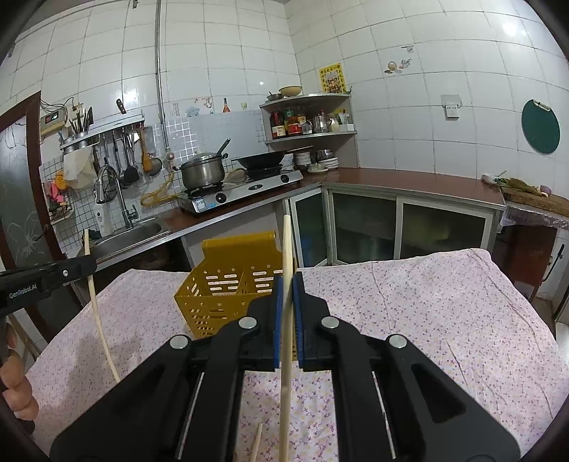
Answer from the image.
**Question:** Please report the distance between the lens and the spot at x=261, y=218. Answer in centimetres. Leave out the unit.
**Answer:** 122.9

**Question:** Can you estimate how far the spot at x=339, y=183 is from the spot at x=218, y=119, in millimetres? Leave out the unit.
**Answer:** 983

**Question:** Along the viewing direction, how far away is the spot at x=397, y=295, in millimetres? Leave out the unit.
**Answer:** 344

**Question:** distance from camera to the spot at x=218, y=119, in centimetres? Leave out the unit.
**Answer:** 143.2

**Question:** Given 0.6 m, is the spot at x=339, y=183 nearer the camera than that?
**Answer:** no

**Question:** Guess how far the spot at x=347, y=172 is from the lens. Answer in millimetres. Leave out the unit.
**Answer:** 1576

